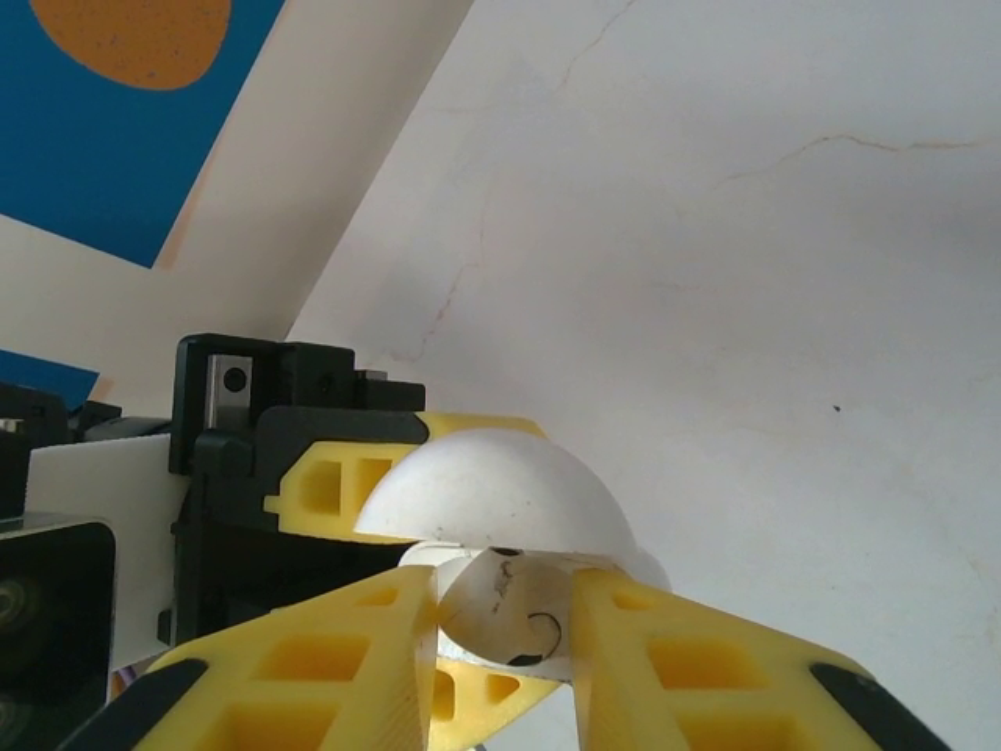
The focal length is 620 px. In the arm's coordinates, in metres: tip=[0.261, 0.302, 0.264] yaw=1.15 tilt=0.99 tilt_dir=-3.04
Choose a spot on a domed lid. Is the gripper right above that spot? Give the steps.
Domed lid: pixel (493, 493)
Where the gripper would land: (506, 595)
Offset right in the image ≈ 0.007 m (as if seen from straight overhead; perspective puts the point's pixel left of the landing spot)
Offset up in the image ≈ 0.013 m
Image right, in the arm's axes = (cos(yaw), sin(yaw)) = (cos(1.15), sin(1.15)) = (0.408, 0.913)
Image up, in the arm's axes = (-sin(yaw), cos(yaw)) = (-0.913, 0.408)
Move = offset right · image right + offset up · image up = 0.007 · (0.408, 0.913) + 0.013 · (-0.913, 0.408) = (-0.009, 0.012) m
Goal = tip + move = (0.261, 0.302) + (-0.009, 0.012) = (0.252, 0.314) m
Distance to move = √((-0.009)² + 0.012²) = 0.015 m
Lined up (within 0.02 m)? 0.015 < 0.02, so yes
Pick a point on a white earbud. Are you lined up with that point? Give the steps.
White earbud: pixel (513, 607)
Where the gripper would land: (506, 595)
Offset right in the image ≈ 0.004 m
Offset up in the image ≈ -0.002 m
Image right, in the arm's axes = (cos(yaw), sin(yaw)) = (cos(1.15), sin(1.15)) = (0.408, 0.913)
Image up, in the arm's axes = (-sin(yaw), cos(yaw)) = (-0.913, 0.408)
Move = offset right · image right + offset up · image up = 0.004 · (0.408, 0.913) + (-0.002) · (-0.913, 0.408) = (0.003, 0.003) m
Goal = tip + move = (0.261, 0.302) + (0.003, 0.003) = (0.264, 0.305) m
Distance to move = √(0.003² + 0.003²) = 0.004 m
Lined up (within 0.02 m)? 0.004 < 0.02, so yes
